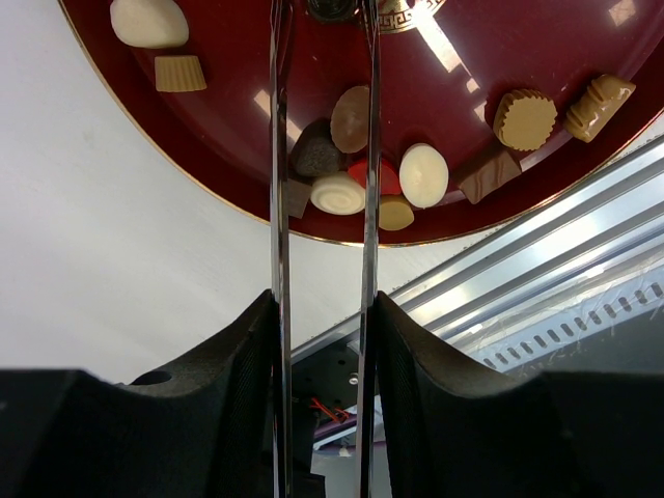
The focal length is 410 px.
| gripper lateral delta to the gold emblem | right 1.3 inches |
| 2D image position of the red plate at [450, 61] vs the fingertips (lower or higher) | higher |
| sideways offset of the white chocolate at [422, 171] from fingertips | right 2.1 inches |
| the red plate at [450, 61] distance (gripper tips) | 5.7 inches |
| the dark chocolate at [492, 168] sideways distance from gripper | right 3.7 inches |
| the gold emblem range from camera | 7.9 inches |
